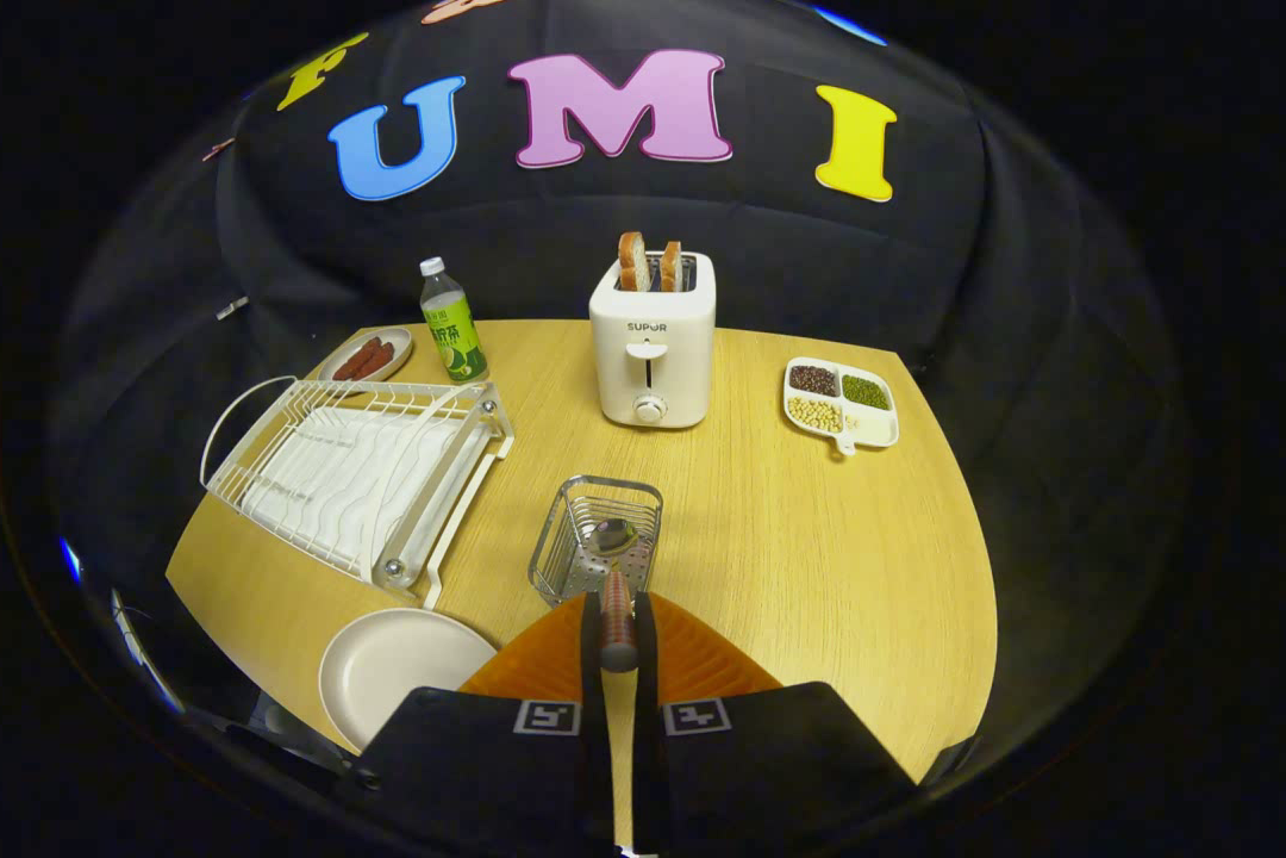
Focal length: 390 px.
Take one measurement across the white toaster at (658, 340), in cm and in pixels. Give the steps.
True size ≈ 11.5 cm
Opposite edges: (594, 340), (712, 340)
Size in pixels = 712 − 594 = 118 px
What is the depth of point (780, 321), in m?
0.69
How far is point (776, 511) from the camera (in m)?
0.35
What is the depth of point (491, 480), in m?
0.41
